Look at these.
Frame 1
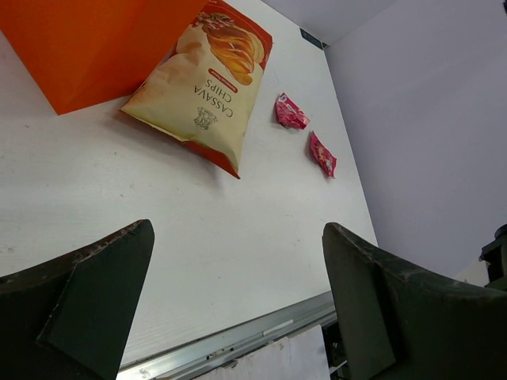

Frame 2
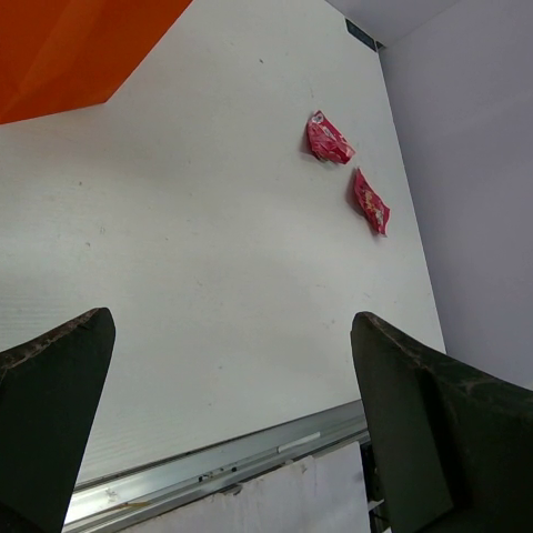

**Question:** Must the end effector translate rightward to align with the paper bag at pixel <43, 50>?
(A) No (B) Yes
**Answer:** A

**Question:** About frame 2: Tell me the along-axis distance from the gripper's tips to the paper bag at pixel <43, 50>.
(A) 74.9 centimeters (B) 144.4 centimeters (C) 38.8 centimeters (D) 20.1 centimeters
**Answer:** D

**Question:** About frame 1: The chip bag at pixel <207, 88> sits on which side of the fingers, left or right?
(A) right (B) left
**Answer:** B

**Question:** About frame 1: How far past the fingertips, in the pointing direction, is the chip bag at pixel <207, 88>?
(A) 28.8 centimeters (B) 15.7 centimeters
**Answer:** A

